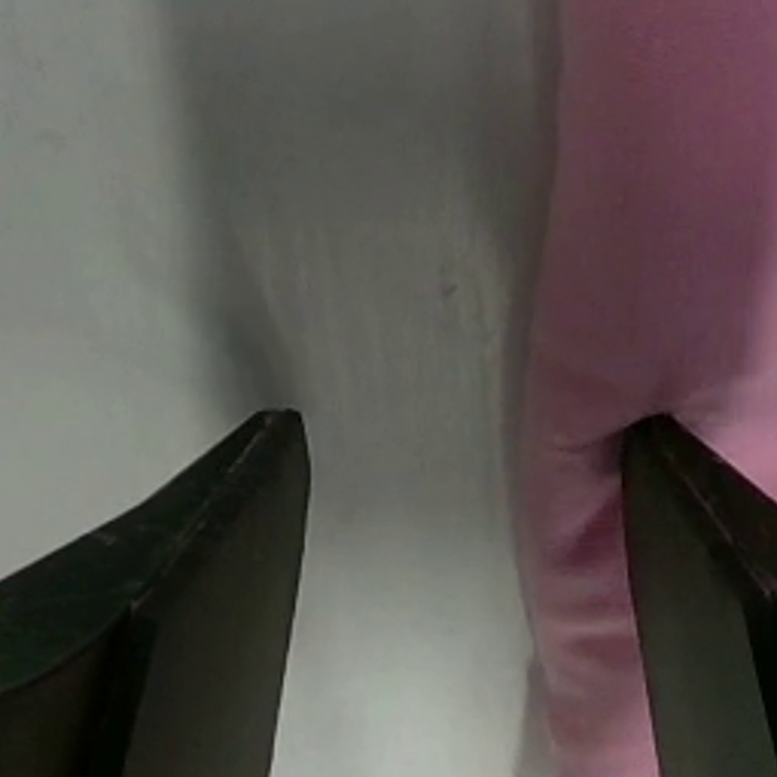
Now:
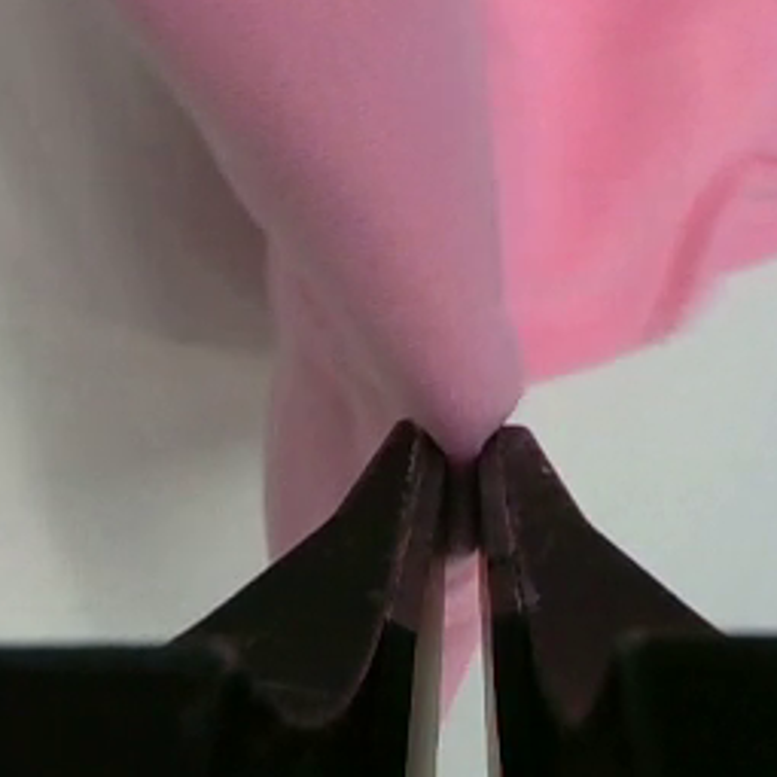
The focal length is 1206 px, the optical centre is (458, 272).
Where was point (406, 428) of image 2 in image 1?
on the gripper
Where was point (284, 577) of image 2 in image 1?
on the gripper
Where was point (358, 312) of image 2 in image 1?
moved
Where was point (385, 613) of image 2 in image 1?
on the gripper
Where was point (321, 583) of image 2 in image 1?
on the gripper
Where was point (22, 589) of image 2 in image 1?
out of view
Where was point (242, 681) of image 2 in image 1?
on the gripper
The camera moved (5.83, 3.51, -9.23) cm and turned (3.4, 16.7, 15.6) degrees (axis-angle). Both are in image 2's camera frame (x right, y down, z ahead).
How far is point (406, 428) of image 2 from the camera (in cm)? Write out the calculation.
Same point in image 1: it moves with the camera, so can't triangulate
Depth by eye ≈ 13.4 cm
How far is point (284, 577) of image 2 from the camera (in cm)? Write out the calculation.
Same point in image 1: it moves with the camera, so can't triangulate
Depth by eye ≈ 9.2 cm
